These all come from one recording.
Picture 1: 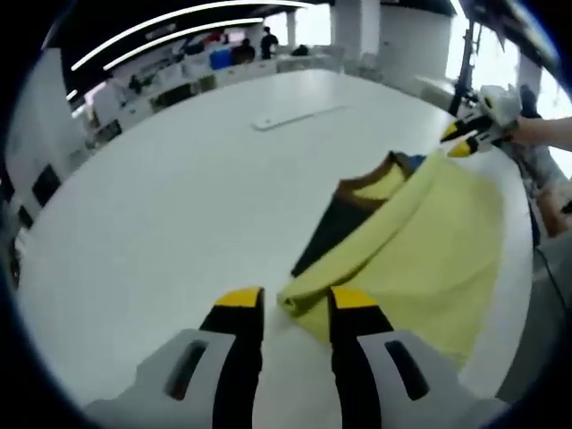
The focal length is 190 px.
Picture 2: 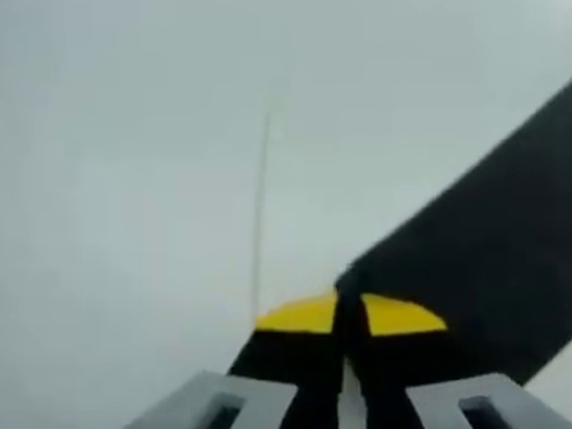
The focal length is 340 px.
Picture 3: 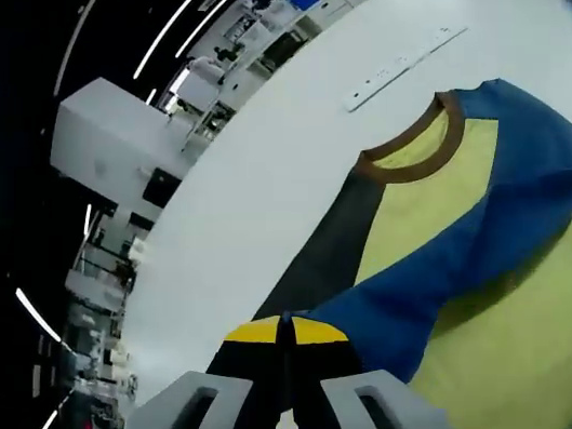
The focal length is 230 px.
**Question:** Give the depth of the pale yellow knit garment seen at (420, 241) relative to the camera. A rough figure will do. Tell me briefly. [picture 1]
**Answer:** 167 mm, roughly.

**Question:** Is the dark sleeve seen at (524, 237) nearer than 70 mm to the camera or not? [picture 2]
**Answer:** No.

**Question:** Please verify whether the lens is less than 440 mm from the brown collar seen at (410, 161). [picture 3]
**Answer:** Yes.

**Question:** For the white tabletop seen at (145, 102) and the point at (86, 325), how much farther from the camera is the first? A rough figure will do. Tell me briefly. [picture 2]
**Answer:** Close to 53 mm.

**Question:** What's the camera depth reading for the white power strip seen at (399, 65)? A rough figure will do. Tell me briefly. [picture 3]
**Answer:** I'd say 274 mm.

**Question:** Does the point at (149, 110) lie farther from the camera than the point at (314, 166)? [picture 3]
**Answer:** Yes.

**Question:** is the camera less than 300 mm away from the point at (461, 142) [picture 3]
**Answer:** Yes.

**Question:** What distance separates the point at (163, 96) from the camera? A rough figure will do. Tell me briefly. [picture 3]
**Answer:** It's roughly 4801 mm from the lens.

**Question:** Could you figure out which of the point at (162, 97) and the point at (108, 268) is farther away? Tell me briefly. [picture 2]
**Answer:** The point at (162, 97), by depth.

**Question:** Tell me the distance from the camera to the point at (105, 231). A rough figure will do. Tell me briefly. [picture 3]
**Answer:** Looks like 4284 mm.

